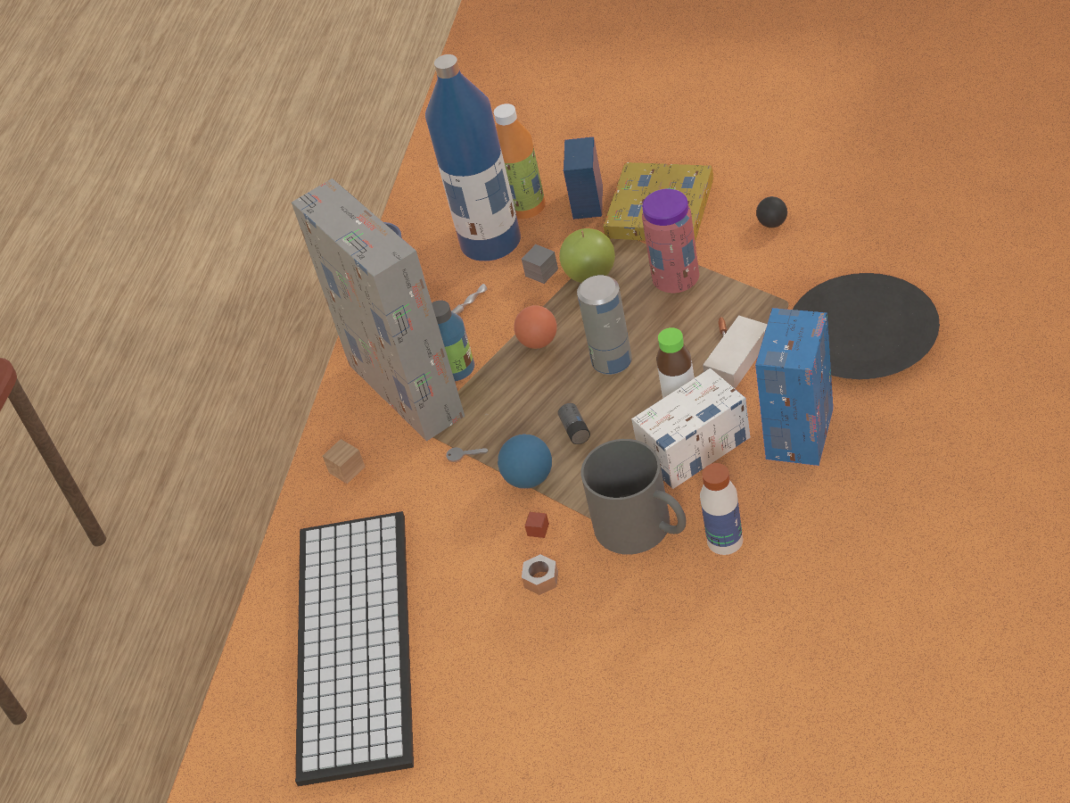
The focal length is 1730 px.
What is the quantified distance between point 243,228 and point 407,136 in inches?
16.64

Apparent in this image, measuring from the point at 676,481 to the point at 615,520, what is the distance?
0.129 meters

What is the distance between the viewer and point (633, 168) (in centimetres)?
247.3

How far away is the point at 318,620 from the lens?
2029 millimetres

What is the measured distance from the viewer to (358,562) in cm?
207.5

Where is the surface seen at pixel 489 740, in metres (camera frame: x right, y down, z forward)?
(-0.049, 0.371, 1.894)

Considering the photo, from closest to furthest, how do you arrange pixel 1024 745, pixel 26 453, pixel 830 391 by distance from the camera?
1. pixel 1024 745
2. pixel 830 391
3. pixel 26 453

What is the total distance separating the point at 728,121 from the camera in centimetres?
254.8

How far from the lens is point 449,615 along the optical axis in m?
2.020

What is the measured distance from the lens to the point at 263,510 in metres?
3.159

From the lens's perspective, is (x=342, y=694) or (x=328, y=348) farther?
(x=328, y=348)

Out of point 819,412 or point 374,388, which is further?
point 374,388

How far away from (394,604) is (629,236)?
2.198 ft

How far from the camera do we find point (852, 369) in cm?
215.8

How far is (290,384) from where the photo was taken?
3.371m

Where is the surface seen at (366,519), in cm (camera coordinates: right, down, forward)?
(-20.7, 14.5, 212.3)

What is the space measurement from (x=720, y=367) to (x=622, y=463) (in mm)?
215
